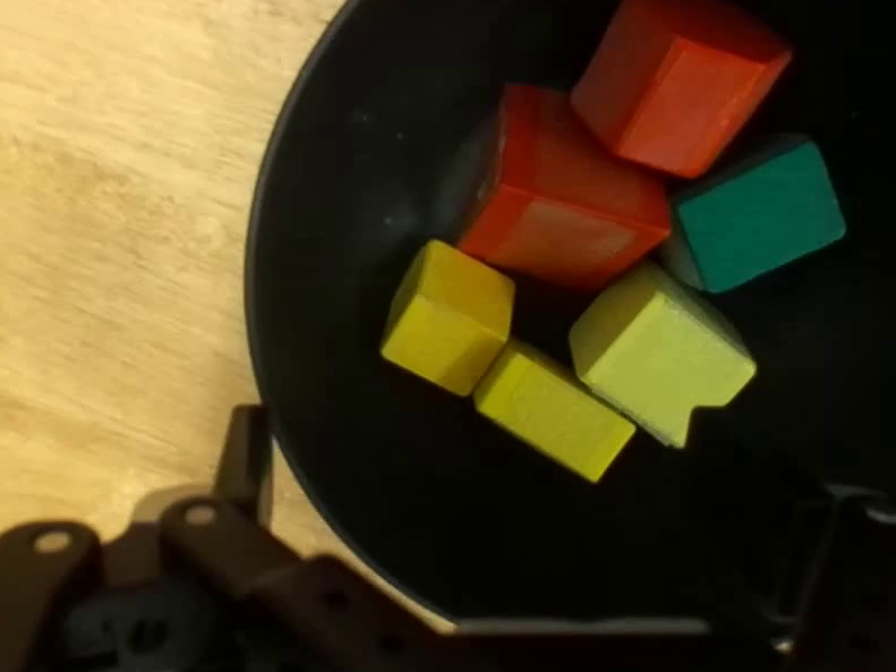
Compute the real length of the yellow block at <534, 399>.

approx. 1.4 in

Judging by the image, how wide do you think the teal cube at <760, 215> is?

approx. 1.0 in

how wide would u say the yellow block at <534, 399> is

approx. 0.7 in

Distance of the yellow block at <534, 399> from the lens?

approx. 7.6 in

